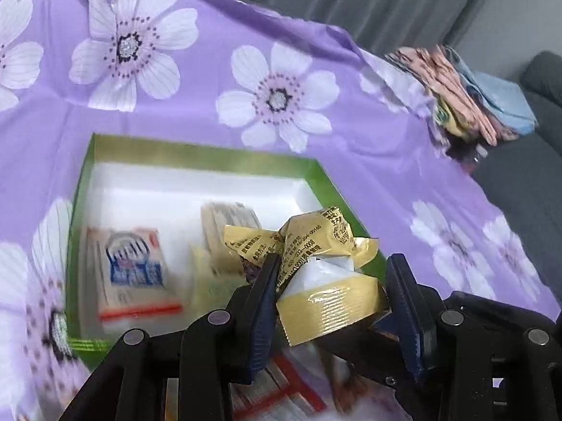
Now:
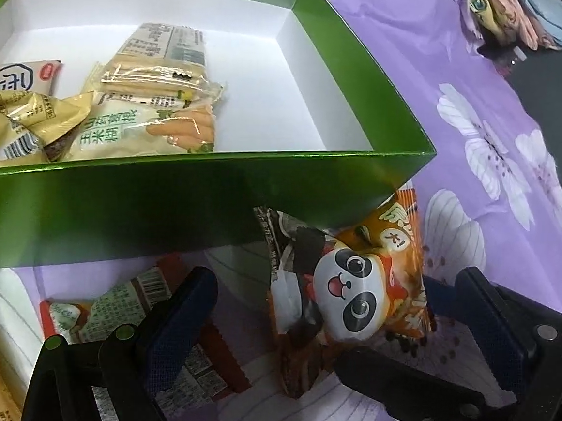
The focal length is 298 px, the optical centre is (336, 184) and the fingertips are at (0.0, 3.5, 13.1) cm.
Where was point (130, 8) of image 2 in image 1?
[192, 184]
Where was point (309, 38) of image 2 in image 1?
[317, 199]
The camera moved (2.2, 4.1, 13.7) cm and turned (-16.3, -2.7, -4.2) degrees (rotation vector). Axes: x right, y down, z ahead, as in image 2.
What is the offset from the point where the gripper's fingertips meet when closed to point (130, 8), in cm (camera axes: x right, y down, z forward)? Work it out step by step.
Match in image 1: (192, 184)
Lens distortion: too large to triangulate
Depth ≈ 16.2 cm
Right of the camera ≈ -16.2 cm
Down from the camera ≈ -13.8 cm
From the fingertips = (right, down, depth) - fingertips = (-16.2, -13.8, 16.2) - (0.0, 3.5, 13.1) = (-16.2, -17.3, 3.1) cm
Is that point where the fingertips would close? no
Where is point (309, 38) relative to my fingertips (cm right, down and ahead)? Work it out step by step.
Match in image 1: (317, 199)
Lens distortion: too large to triangulate
Depth ≈ 21.5 cm
Right of the camera ≈ -2.1 cm
Down from the camera ≈ -11.5 cm
From the fingertips = (right, down, depth) - fingertips = (-2.1, -11.5, 21.5) - (0.0, 3.5, 13.1) = (-2.1, -15.0, 8.4) cm
Is that point where the fingertips would close? no
